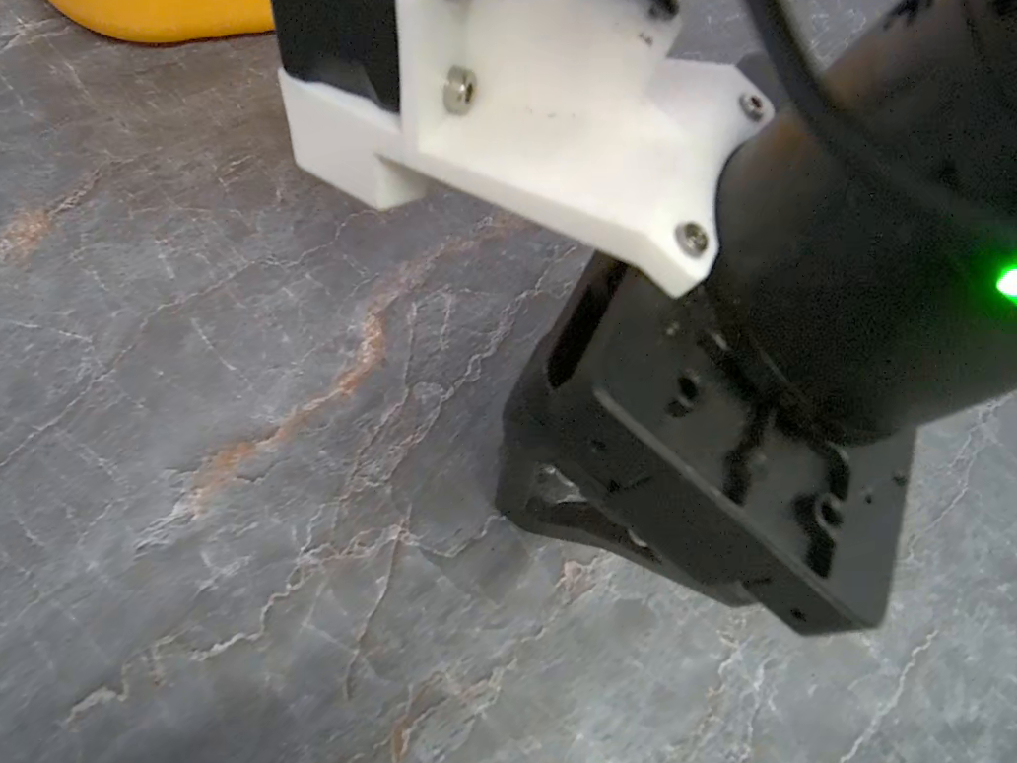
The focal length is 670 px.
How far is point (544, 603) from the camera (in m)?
0.197
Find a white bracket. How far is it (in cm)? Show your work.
Pixel: (594, 137)
Opposite edges: (397, 19), (711, 264)
Size in pixels = sqrt((711 - 397)**2 + (264 - 19)**2) = 398 px
Real size ~ 6.1 cm
Distance = focal length * real size / size in pixels = 670 * 6.1 / 398 = 10.3 cm
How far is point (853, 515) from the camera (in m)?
0.113
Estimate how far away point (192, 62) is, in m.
0.257
